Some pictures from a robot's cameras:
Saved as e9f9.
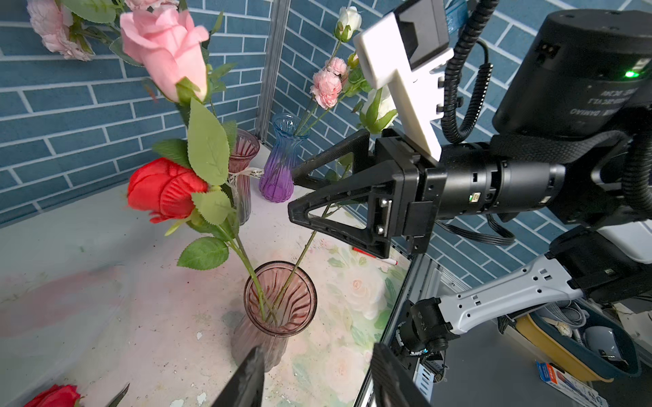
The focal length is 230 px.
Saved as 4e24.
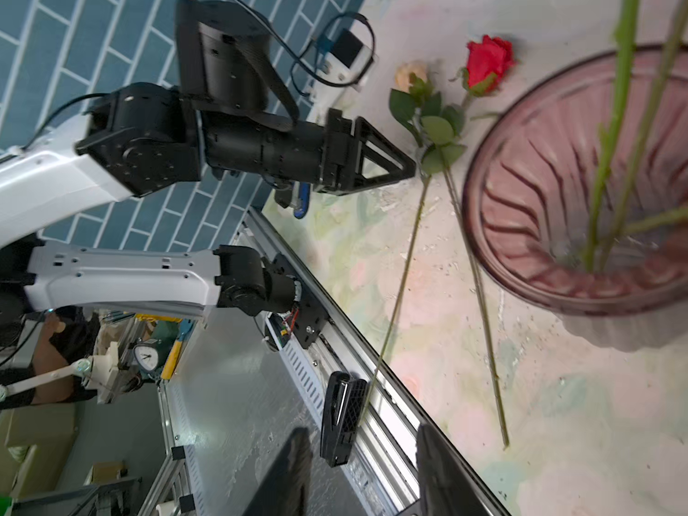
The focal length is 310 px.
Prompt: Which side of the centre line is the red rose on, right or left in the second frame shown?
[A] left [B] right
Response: [B] right

